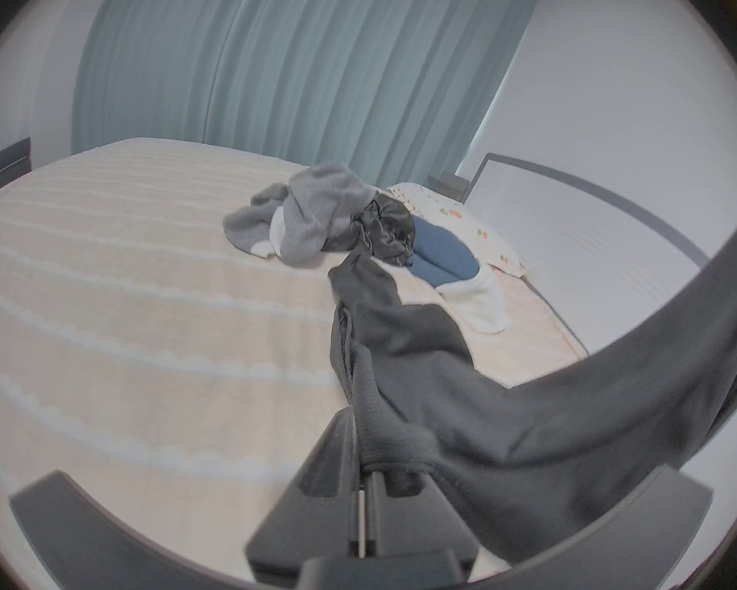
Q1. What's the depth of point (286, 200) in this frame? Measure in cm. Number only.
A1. 30.3

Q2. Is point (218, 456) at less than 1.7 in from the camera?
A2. No

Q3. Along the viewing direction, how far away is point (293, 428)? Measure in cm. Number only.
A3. 14.1

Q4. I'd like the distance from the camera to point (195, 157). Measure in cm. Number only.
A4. 56.8

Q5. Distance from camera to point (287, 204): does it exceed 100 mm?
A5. Yes

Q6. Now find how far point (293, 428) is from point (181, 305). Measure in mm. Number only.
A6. 160

